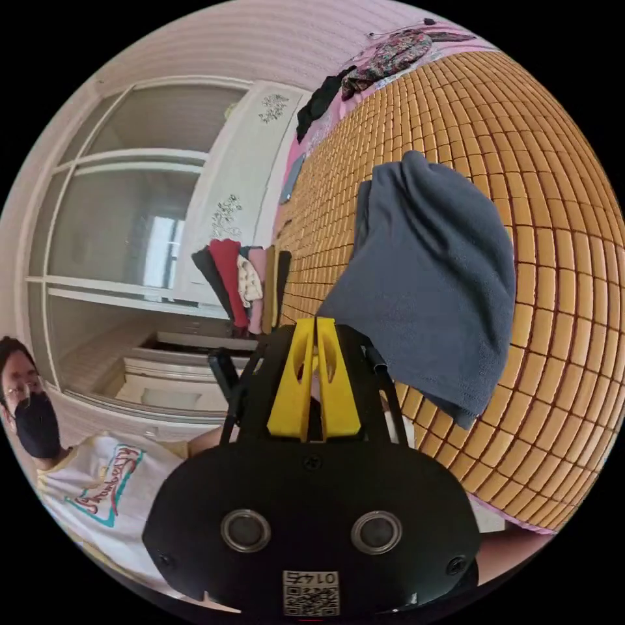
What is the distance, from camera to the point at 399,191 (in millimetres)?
179

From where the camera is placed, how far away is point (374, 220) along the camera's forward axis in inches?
8.48

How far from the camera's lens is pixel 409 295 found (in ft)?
0.548

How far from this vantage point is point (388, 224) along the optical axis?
0.654ft

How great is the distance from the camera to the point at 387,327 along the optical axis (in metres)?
0.187

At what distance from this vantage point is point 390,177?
0.188 meters

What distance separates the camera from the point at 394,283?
184 millimetres

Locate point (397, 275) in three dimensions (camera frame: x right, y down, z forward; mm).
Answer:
(91, -48, 182)

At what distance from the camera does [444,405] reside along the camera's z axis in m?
0.134

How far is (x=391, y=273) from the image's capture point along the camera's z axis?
18.9 cm
